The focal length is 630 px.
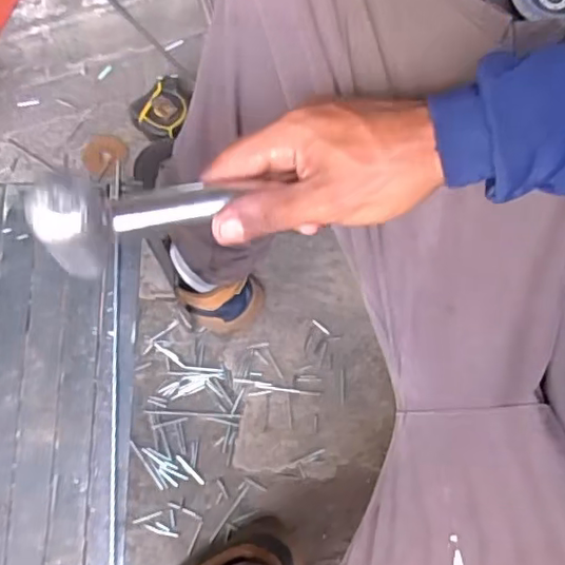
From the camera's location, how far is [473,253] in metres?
0.40

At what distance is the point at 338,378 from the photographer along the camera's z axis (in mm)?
821

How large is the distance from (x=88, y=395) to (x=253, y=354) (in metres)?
0.42

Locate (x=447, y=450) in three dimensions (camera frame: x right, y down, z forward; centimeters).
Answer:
(9.7, 10.1, 36.9)

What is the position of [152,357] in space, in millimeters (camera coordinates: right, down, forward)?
(-173, 102, 824)

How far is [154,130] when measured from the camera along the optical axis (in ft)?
2.91

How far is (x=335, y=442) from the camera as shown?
79.3 cm

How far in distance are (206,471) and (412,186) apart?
1.835 feet

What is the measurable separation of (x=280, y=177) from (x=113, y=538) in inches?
9.88

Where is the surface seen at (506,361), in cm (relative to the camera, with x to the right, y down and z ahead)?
(13.2, 4.8, 37.5)

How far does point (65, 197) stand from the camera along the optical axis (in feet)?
1.01

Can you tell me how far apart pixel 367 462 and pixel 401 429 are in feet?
1.38

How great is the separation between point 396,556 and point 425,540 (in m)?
0.02

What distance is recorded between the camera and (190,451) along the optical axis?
0.79 metres

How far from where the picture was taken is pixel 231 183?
371mm

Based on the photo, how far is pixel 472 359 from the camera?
15.04 inches

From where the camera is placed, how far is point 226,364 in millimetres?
827

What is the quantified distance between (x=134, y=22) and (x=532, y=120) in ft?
2.32
